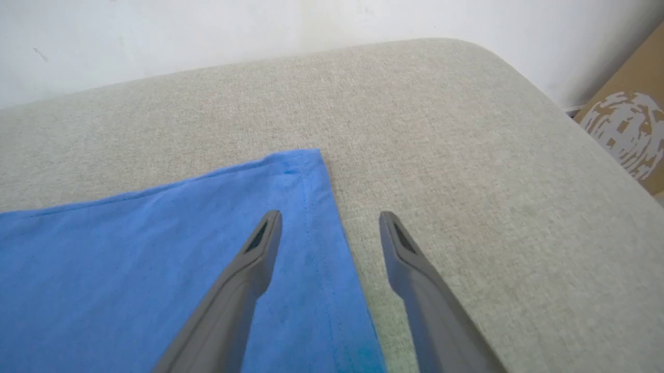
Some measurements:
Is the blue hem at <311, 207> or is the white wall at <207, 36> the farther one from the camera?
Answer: The white wall
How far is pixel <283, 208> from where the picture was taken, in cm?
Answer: Approx. 15 centimetres
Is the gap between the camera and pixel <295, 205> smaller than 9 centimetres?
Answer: No
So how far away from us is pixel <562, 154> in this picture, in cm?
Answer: Approx. 19 centimetres
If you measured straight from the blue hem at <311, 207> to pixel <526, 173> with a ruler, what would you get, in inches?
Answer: Approx. 6 inches
